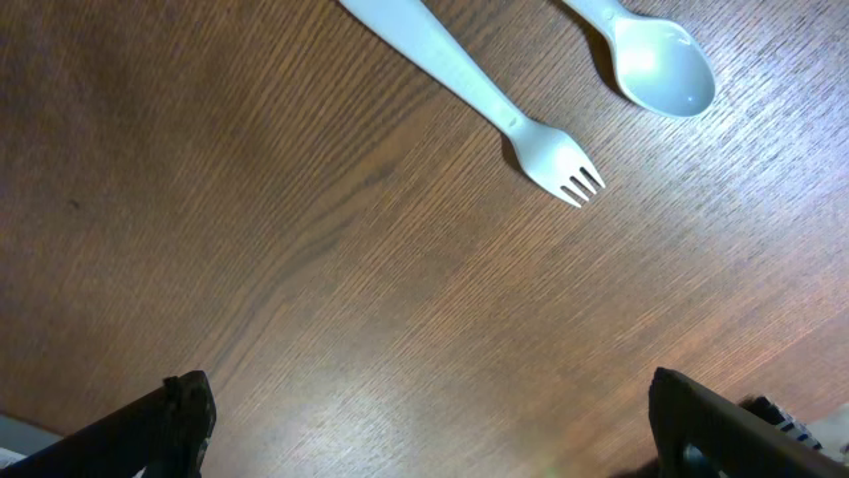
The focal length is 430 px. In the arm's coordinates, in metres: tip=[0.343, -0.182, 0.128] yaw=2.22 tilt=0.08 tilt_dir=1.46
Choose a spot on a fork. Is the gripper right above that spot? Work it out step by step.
Fork: at (555, 163)
Spot straight below the gripper: (406, 180)
Error right in the picture: about 0.070 m
Error up in the picture: about 0.011 m
Picture right, in the arm's axes = (cos(yaw), sin(yaw)) = (cos(2.22), sin(2.22)) = (-0.605, 0.797)
Picture up, in the arm's axes = (-sin(yaw), cos(yaw)) = (-0.797, -0.605)
Move = error right * picture right + error up * picture up = 0.070 * (-0.605, 0.797) + 0.011 * (-0.797, -0.605) = (-0.051, 0.049) m
Goal = tip + move = (0.343, -0.182) + (-0.051, 0.049) = (0.292, -0.133) m
Length of the move = sqrt((-0.051)^2 + 0.049^2) = 0.071 m
Lined up (within 0.02 m)? 0.071 >= 0.02, so no
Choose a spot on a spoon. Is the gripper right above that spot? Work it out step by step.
Spoon: at (661, 64)
Spot straight below the gripper: (406, 180)
Error right in the picture: about 0.111 m
Error up in the picture: about 0.055 m
Picture right, in the arm's axes = (cos(yaw), sin(yaw)) = (cos(2.22), sin(2.22)) = (-0.605, 0.797)
Picture up, in the arm's axes = (-sin(yaw), cos(yaw)) = (-0.797, -0.605)
Move = error right * picture right + error up * picture up = 0.111 * (-0.605, 0.797) + 0.055 * (-0.797, -0.605) = (-0.111, 0.055) m
Goal = tip + move = (0.343, -0.182) + (-0.111, 0.055) = (0.232, -0.127) m
Length of the move = sqrt((-0.111)^2 + 0.055^2) = 0.124 m
Lined up (within 0.02 m)? 0.124 >= 0.02, so no
